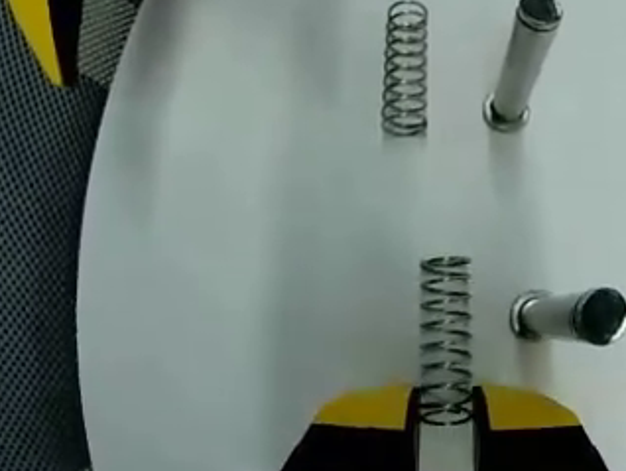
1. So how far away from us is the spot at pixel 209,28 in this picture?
17.8 cm.
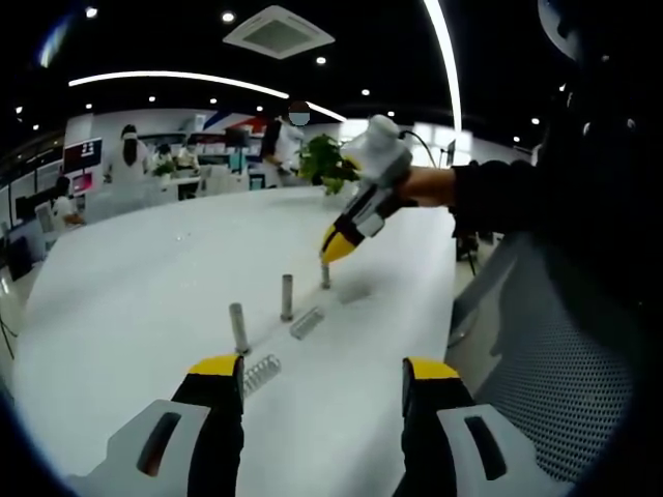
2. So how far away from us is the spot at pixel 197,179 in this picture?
239.1 cm.
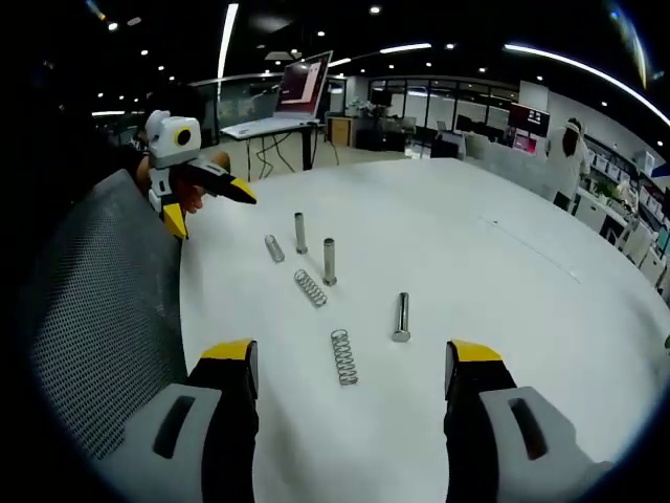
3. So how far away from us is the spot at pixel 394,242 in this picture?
33.7 cm.
